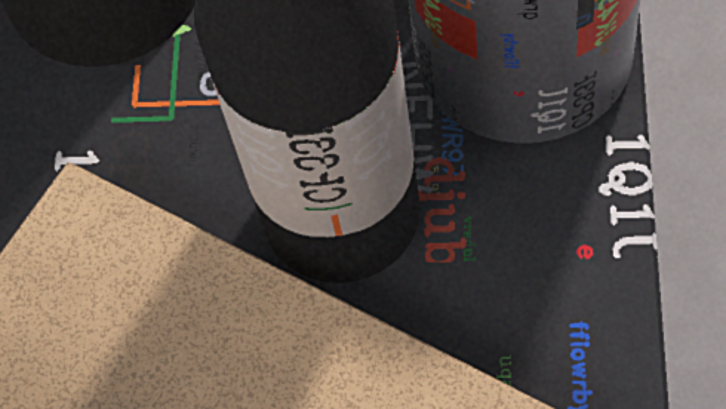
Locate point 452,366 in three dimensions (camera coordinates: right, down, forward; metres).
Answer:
(0.030, 0.055, 0.519)

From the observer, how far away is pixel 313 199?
20.22 inches

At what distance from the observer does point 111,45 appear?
24.23 inches

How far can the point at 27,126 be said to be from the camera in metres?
0.618

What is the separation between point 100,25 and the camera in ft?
1.978

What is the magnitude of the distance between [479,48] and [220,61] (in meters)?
0.114

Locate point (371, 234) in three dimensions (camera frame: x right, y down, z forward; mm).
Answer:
(3, 11, 546)

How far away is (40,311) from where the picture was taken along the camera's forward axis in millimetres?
543

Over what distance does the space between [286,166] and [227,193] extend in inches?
4.16

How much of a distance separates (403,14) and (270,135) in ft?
0.539

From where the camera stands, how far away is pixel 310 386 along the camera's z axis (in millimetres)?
521

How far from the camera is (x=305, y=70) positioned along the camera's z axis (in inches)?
17.59

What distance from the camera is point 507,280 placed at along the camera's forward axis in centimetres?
57.0

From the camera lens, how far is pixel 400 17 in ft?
2.052

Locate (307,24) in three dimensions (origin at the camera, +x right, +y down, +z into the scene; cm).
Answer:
(-1.6, -5.1, 43.6)
